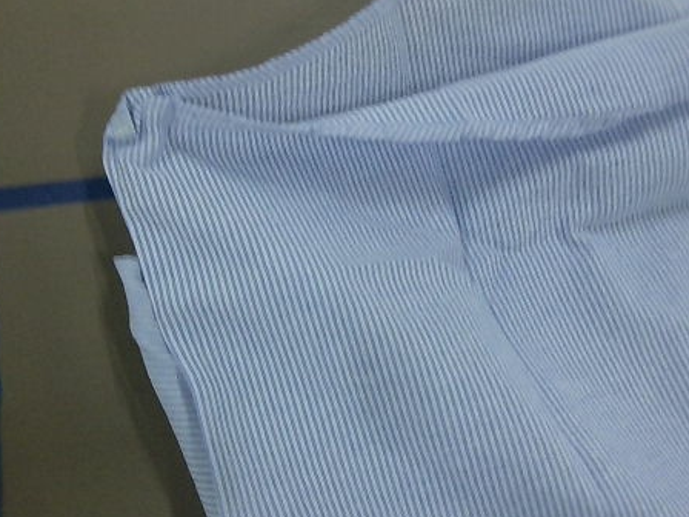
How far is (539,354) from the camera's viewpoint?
277 millimetres

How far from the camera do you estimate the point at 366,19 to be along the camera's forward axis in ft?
0.953

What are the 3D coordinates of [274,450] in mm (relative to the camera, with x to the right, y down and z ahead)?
(-24, 65, 242)

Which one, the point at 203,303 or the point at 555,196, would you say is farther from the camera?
the point at 555,196

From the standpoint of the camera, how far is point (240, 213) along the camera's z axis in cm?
26.0

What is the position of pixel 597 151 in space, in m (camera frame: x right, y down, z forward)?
(0.101, -0.043, 0.293)

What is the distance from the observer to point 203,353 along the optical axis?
0.248m

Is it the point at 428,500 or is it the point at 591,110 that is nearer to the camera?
the point at 428,500

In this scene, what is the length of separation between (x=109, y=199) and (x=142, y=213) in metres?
0.025

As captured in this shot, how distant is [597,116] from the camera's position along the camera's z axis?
291 mm

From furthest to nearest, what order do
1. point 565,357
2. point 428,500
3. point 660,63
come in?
point 660,63, point 565,357, point 428,500

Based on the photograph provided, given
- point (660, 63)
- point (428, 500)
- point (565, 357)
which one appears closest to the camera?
point (428, 500)

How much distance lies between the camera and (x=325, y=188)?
0.273 metres

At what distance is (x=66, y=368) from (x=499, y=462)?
0.509 feet

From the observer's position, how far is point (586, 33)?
313mm

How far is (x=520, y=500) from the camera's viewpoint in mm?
246

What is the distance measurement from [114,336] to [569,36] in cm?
22.3

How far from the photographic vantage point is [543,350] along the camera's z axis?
279 millimetres

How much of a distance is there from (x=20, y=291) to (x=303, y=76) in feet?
0.438

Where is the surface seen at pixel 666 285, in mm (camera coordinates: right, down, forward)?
(131, 11, 300)

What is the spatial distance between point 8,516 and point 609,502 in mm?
205

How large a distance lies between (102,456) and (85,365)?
33 millimetres

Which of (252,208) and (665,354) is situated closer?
(252,208)
